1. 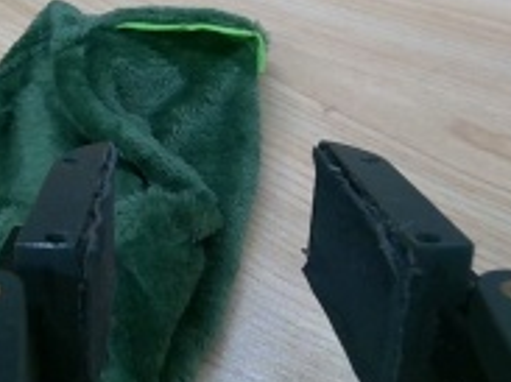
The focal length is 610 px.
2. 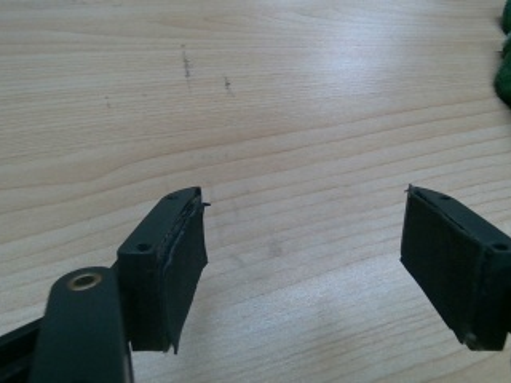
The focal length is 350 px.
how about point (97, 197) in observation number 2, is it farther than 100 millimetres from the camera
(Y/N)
Y
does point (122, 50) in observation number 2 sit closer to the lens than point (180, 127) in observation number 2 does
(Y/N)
N
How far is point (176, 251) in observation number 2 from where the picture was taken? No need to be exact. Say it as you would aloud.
seventy-nine millimetres
